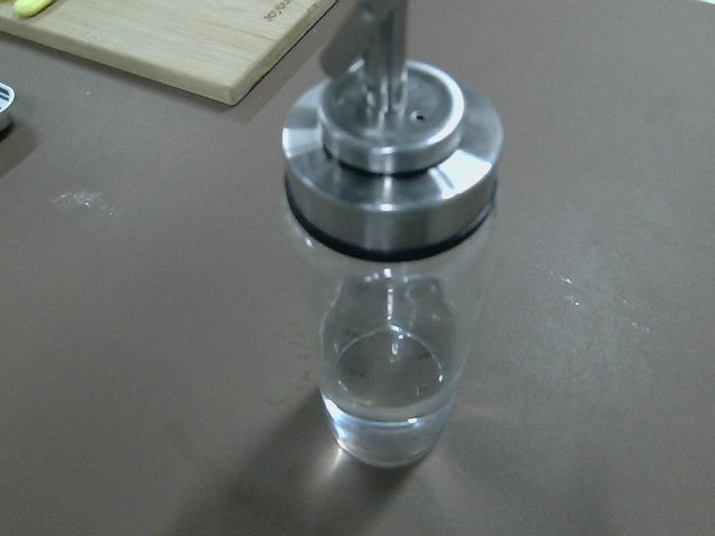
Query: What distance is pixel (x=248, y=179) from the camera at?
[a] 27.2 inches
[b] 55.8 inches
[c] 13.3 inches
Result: [c]
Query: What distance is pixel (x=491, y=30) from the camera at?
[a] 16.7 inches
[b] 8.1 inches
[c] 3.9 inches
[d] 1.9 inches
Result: [a]
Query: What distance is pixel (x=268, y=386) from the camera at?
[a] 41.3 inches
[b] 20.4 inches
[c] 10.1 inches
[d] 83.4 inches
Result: [c]
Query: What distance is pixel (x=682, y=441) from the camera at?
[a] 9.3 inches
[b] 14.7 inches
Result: [a]
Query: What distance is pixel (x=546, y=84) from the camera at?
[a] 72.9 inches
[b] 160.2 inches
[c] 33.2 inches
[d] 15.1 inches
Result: [d]
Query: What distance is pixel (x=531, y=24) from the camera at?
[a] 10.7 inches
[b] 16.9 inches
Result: [b]
